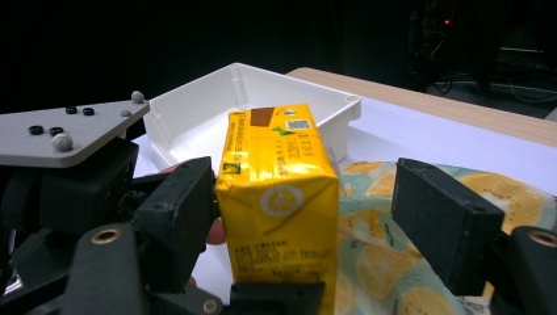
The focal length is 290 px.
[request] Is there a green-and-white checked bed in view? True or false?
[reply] false
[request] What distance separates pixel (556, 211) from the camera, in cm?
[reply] 16 centimetres
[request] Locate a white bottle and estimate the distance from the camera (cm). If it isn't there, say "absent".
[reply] absent
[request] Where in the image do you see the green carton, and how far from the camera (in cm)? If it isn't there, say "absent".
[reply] absent
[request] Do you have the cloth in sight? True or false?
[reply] true
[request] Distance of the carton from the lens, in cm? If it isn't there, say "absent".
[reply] 9 centimetres
